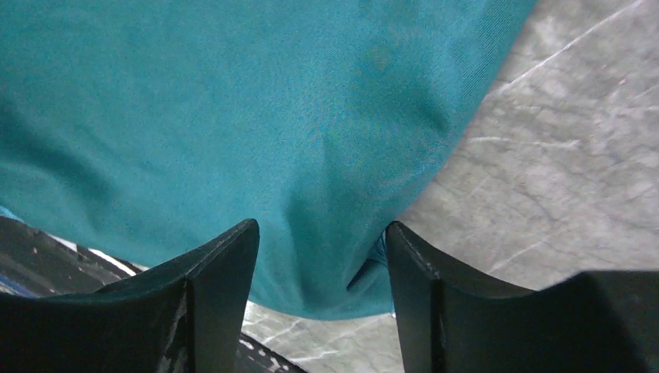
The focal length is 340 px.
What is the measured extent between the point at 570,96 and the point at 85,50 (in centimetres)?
22.4

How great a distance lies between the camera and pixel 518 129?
0.148 m

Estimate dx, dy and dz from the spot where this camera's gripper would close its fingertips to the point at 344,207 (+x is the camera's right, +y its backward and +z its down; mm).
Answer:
(10, -16, -8)

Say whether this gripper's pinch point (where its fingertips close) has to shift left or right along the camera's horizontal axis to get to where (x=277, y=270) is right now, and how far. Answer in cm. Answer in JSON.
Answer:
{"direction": "left", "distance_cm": 2.6}

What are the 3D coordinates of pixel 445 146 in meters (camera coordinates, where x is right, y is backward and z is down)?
(0.049, -0.151, -0.017)

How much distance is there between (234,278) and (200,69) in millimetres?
103

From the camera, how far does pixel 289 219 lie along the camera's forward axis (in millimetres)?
175

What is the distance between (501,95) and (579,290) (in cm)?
12.9

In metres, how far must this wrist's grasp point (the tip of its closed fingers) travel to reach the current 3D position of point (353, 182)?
0.027

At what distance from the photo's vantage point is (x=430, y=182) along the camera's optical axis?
0.161 metres

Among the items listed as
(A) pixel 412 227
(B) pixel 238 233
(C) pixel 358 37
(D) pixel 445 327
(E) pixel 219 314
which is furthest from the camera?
(A) pixel 412 227

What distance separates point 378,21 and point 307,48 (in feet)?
0.106

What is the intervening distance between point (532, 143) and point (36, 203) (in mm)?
255

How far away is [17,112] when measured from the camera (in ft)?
0.579

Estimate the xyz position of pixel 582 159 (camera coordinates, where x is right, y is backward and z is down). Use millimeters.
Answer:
(110, -148, -11)

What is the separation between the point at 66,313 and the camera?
0.043m

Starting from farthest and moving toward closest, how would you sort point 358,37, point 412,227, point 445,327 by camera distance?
point 412,227 → point 358,37 → point 445,327

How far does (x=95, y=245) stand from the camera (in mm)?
191

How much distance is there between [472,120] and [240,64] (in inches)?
4.26

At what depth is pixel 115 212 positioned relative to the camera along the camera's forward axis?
0.607 feet

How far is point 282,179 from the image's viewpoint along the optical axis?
169 mm

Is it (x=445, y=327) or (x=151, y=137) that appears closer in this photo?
(x=445, y=327)

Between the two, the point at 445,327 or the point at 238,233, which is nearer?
the point at 445,327

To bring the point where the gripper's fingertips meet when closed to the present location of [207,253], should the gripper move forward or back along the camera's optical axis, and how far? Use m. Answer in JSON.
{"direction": "back", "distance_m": 0.048}

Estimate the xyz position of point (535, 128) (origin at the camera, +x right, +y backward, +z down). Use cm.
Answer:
(8.8, -14.7, -2.5)

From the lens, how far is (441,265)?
0.089m
